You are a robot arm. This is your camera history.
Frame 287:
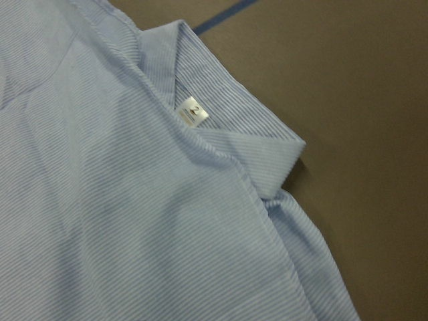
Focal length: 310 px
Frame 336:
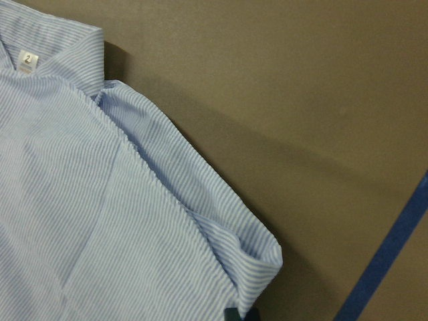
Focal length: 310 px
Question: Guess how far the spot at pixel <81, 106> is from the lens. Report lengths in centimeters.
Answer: Approx. 23.4 centimeters.

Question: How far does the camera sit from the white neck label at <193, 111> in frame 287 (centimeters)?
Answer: Approx. 25.4 centimeters.

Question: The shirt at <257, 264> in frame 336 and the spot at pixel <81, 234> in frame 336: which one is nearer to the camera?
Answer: The shirt at <257, 264> in frame 336.

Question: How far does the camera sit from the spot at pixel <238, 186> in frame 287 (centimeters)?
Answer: Approx. 22.2 centimeters.

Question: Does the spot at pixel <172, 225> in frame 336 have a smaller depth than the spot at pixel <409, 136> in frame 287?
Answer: Yes.

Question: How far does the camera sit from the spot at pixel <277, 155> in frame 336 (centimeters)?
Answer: Approx. 19.8 centimeters.

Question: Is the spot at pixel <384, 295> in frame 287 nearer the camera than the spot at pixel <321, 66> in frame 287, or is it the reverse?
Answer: The spot at pixel <384, 295> in frame 287.

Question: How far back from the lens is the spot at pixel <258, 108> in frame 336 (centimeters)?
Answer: Approx. 20.4 centimeters.

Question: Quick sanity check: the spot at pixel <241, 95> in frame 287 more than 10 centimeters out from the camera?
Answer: Yes.

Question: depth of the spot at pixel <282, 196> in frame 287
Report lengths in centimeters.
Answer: Approx. 22.0 centimeters.

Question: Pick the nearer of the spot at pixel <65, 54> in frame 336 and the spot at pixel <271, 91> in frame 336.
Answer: The spot at pixel <271, 91> in frame 336.

